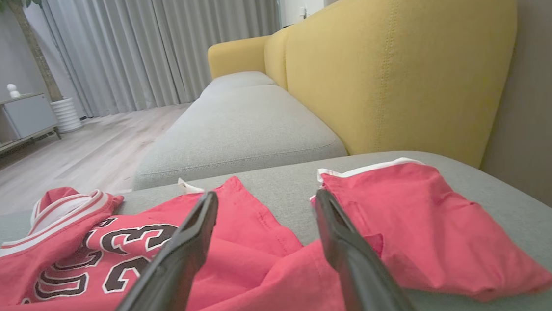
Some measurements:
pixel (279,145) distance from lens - 0.607 metres
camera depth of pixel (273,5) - 3.222 metres
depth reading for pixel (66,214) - 0.254 metres
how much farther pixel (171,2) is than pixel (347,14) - 2.411 metres
